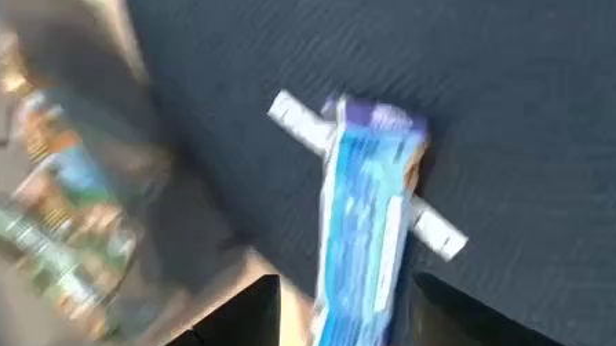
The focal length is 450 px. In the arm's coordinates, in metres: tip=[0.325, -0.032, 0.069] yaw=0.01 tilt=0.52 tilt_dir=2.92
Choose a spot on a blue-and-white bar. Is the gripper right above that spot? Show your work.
Blue-and-white bar: at (364, 235)
Spot straight below the gripper: (427, 226)
Offset right in the image ≈ -0.019 m
Offset up in the image ≈ -0.001 m
Image right, in the arm's axes = (cos(yaw), sin(yaw)) = (cos(0.01), sin(0.01)) = (1.000, 0.010)
Image up, in the arm's axes = (-sin(yaw), cos(yaw)) = (-0.010, 1.000)
Move = offset right × image right + offset up × image up = -0.019 × (1.000, 0.010) + (-0.001) × (-0.010, 1.000) = (-0.019, -0.001) m
Target = tip + move = (0.325, -0.032) + (-0.019, -0.001) = (0.306, -0.033) m
Length of the move = √((-0.019)² + (-0.001)²) = 0.019 m
Lined up (within 0.02 m)? 0.019 < 0.02, so yes
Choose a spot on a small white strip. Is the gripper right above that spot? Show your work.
Small white strip: at (301, 119)
Spot straight below the gripper: (427, 226)
Offset right in the image ≈ -0.055 m
Offset up in the image ≈ 0.042 m
Image right, in the arm's axes = (cos(yaw), sin(yaw)) = (cos(0.01), sin(0.01)) = (1.000, 0.010)
Image up, in the arm's axes = (-sin(yaw), cos(yaw)) = (-0.010, 1.000)
Move = offset right × image right + offset up × image up = -0.055 × (1.000, 0.010) + 0.042 × (-0.010, 1.000) = (-0.055, 0.041) m
Target = tip + move = (0.325, -0.032) + (-0.055, 0.041) = (0.270, 0.009) m
Length of the move = √((-0.055)² + 0.041²) = 0.069 m
Lined up (within 0.02 m)? 0.069 ≥ 0.02, so no
